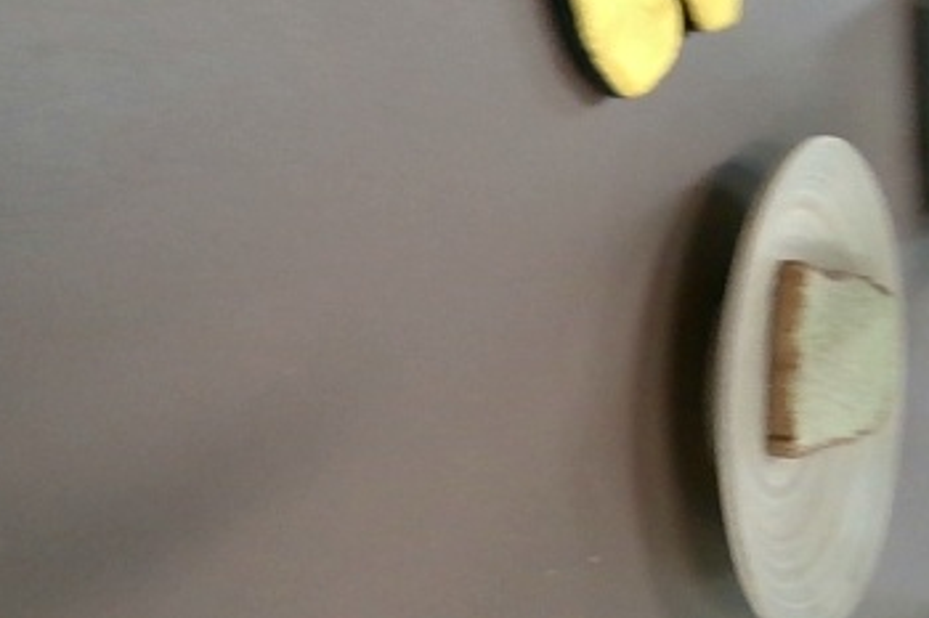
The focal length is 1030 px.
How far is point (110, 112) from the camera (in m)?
0.28
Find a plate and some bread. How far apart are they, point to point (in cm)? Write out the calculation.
Plate: pixel (808, 515), depth ≈ 63.8 cm
Bread: pixel (837, 351), depth ≈ 61.7 cm
Difference in the image plane ≈ 10.2 cm
Depth difference = 63.8 - 61.7 = 2.1 cm
Distance = √(difference in the image plane² + depth difference²) = √(10.2² + 2.1²) = 10.4 cm
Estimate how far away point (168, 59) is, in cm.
29.2
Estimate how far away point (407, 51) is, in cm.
37.1
